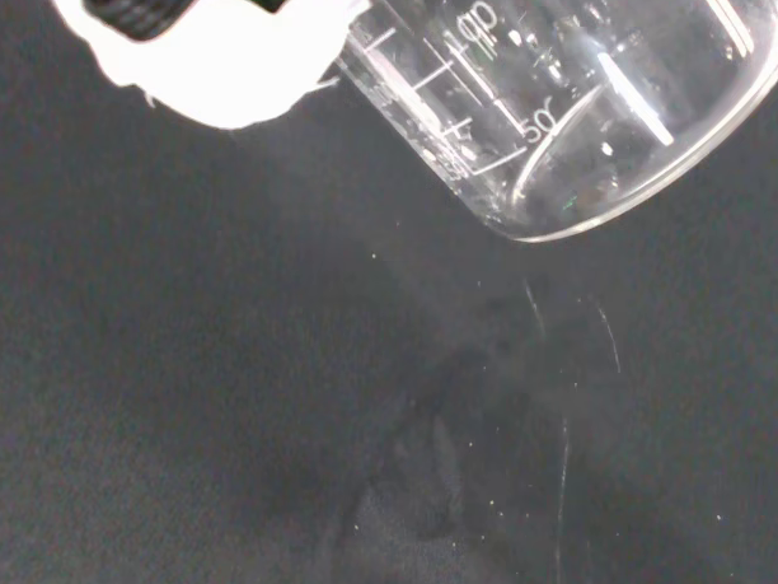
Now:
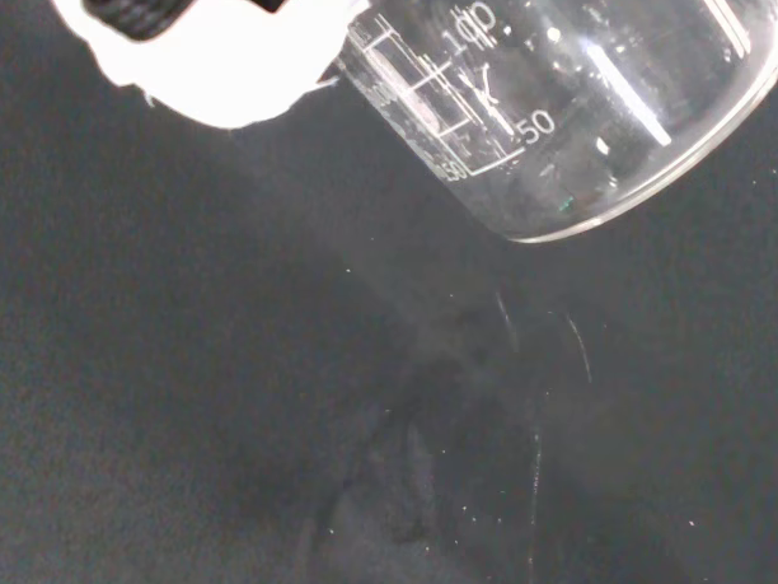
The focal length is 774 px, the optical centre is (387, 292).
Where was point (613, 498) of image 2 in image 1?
[640, 492]
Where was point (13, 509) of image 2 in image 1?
[27, 505]
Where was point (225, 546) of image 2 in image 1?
[247, 543]
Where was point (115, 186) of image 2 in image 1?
[133, 166]
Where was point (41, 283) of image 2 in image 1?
[56, 267]
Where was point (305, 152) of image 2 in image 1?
[329, 132]
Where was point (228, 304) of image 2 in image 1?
[250, 291]
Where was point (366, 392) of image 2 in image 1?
[392, 383]
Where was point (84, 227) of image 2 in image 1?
[101, 209]
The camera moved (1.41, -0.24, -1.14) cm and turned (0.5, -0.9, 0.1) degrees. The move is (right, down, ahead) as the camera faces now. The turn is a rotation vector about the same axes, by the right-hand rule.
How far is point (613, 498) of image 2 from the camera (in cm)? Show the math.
In image 1: (640, 492)
Lens distortion: small
With the camera's turn undone = (640, 492) rotated by (-0.5, 0.9, -0.1) degrees = (654, 500)
Shift in x = 654 - 613 = 41 px
Pixels from centre = 654 - 387 = 267 px
Depth = (focal length * move right - pixels from centre * move ahead) / shift = (774 * 1.41 - 267 * (-1.14)) / 41 = (1091.34 - (-304.38)) / 41 = 1395.72 / 41 = 34.0 cm
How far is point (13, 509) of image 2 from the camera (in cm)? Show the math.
In image 1: (27, 505)
Lens distortion: small
With the camera's turn undone = (27, 505) rotated by (-0.5, 0.9, -0.1) degrees = (41, 511)
Shift in x = 41 - 13 = 28 px
Pixels from centre = 41 - 387 = -346 px
Depth = (focal length * move right - pixels from centre * move ahead) / shift = (774 * 1.41 - (-346) * (-1.14)) / 28 = (1091.34 - 394.44) / 28 = 696.9 / 28 = 24.9 cm
